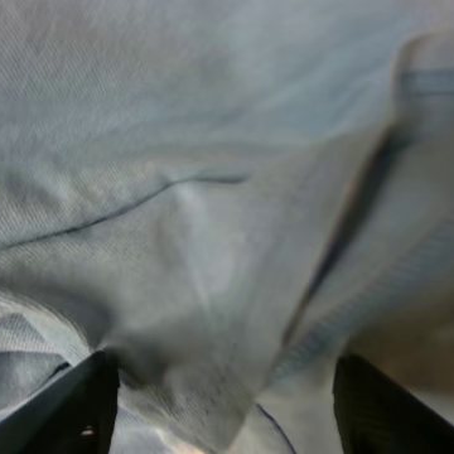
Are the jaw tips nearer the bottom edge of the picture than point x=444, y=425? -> no
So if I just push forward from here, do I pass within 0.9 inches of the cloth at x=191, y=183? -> no
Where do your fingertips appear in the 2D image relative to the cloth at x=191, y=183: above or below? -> below
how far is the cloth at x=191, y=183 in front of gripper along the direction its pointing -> 22 millimeters
